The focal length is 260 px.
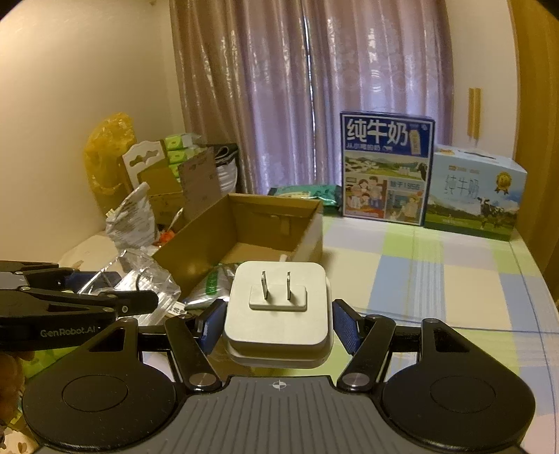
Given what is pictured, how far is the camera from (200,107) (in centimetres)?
172.7

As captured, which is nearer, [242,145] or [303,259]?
[303,259]

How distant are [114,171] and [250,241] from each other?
3.763ft

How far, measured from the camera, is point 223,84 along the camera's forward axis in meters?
1.52

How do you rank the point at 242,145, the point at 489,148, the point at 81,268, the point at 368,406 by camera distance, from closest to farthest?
the point at 368,406 → the point at 489,148 → the point at 81,268 → the point at 242,145

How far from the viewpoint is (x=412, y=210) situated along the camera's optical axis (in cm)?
60.4

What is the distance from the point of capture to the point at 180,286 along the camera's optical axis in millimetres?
448

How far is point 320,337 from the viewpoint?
4.32 inches

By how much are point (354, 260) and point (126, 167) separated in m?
1.28

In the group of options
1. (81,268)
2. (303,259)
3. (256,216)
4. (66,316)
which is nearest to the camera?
(66,316)

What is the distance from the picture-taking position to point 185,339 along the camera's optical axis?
7.8cm

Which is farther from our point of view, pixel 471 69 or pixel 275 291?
pixel 471 69

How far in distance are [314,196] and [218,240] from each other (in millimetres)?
294

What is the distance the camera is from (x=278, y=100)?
1493 mm

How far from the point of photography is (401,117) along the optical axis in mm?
497

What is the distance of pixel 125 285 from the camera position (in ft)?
0.61

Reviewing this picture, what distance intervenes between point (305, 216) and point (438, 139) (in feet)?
4.03

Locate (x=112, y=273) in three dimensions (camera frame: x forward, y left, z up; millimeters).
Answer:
(194, 146, -28)

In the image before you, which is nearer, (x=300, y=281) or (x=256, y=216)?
(x=300, y=281)

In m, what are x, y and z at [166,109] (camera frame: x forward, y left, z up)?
(1.709, 0.870, 1.016)

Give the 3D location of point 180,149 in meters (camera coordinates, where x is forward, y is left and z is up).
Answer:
(1.367, 0.568, 0.526)

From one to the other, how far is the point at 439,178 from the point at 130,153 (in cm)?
145.7

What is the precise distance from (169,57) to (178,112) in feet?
1.59
